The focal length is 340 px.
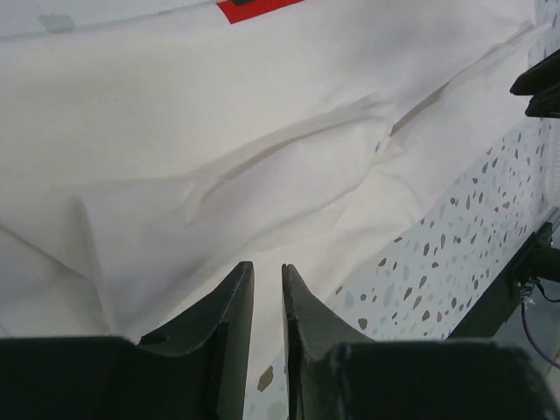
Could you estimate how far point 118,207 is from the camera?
18.7cm

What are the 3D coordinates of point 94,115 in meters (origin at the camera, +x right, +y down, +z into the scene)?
(-0.097, -0.049, 0.171)

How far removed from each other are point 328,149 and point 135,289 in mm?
154

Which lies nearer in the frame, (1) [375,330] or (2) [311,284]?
(2) [311,284]

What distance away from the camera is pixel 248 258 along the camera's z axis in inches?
9.65

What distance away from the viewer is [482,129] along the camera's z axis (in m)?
0.44

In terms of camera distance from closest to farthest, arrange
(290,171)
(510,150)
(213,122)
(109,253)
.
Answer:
(109,253) < (213,122) < (290,171) < (510,150)

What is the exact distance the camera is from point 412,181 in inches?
14.28

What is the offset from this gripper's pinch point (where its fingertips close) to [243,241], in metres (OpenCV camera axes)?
(-0.020, -0.005, 0.084)

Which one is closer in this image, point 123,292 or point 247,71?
point 123,292

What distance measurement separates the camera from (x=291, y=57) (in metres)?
0.24

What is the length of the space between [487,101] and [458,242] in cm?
19.0

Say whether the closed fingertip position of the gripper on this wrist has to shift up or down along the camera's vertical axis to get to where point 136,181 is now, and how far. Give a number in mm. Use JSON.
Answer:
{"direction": "up", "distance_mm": 42}

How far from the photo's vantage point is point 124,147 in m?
0.18

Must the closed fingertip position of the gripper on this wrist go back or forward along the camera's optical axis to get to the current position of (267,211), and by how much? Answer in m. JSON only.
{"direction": "forward", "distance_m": 0.093}

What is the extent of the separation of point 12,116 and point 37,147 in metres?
0.01

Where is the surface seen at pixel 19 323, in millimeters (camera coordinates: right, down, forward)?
(-133, 55, 168)

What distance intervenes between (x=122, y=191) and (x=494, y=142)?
1.603ft

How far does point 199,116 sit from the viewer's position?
205 millimetres

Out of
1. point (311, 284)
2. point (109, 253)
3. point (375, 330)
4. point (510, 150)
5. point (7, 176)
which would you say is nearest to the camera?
point (7, 176)

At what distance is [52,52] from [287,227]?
173mm

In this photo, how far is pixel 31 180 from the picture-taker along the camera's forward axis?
160 millimetres

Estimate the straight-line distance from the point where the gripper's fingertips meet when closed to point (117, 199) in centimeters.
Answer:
9.7

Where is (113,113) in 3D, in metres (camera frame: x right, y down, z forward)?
(-0.090, -0.052, 0.176)

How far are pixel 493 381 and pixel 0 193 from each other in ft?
0.64

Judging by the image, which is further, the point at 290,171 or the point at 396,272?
the point at 396,272

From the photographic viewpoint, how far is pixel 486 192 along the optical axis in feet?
1.61
